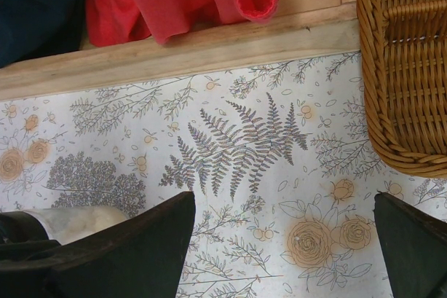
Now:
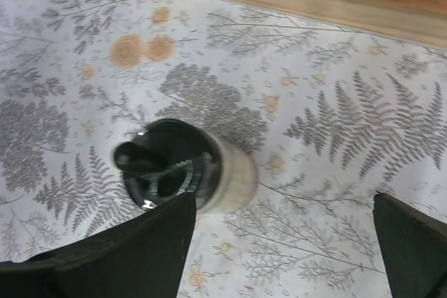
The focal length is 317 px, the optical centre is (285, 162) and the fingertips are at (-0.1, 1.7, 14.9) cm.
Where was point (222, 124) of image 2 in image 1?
[107, 197]
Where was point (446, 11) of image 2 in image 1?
[232, 37]
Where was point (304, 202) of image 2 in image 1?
[193, 239]
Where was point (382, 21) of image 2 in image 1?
[200, 61]
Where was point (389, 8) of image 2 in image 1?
[193, 50]
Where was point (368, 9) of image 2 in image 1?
[180, 57]
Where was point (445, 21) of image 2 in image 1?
[238, 44]
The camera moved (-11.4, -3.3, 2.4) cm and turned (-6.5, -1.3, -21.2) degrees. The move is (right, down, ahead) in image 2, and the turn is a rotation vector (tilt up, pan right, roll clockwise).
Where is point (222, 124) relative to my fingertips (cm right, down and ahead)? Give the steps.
Match in image 1: (107, 197)
Lens distortion: small
With the camera's turn undone = (107, 197) rotated by (6.5, 1.3, 21.2) degrees = (121, 97)
Parallax in x = 121 − 222 = -101 px
Pixels from centre = 121 − 285 = -164 px
Depth = (focal length × move right − pixels from centre × move ahead) ÷ parallax = (317 × (-11.4) − (-164) × 2.4) ÷ (-101) = (-3613.8 − (-393.6)) ÷ (-101) = -3220.2 ÷ (-101) = 31.9 cm
Right of the camera = (x − centre x) × depth ÷ focal length = (222 − 285) × 31.9 ÷ 317 = -6.3 cm
Down from the camera = (y − centre y) × depth ÷ focal length = (124 − 162) × 31.9 ÷ 317 = -3.8 cm
Offset = (right, down, depth) − fingertips = (-6.3, -3.8, 31.9) − (-0.1, 1.7, 14.9) = (-6.2, -5.5, 17.0) cm
Is that point where the fingertips would close? no
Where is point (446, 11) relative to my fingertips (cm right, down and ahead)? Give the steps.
Match in image 1: (232, 37)
Lens distortion: small
With the camera's turn undone = (232, 37) rotated by (6.5, 1.3, 21.2) degrees = (295, -16)
Parallax in x = 295 − 446 = -151 px
Pixels from centre = 295 − 285 = 10 px
Depth = (focal length × move right − pixels from centre × move ahead) ÷ parallax = (317 × (-11.4) − 10 × 2.4) ÷ (-151) = (-3613.8 − 24) ÷ (-151) = -3637.8 ÷ (-151) = 24.1 cm
Right of the camera ≈ 12.5 cm
Down from the camera ≈ -11.6 cm
Offset = (right, down, depth) − fingertips = (12.5, -11.6, 24.1) − (-0.1, 1.7, 14.9) = (12.6, -13.3, 9.2) cm
Is that point where the fingertips would close? no
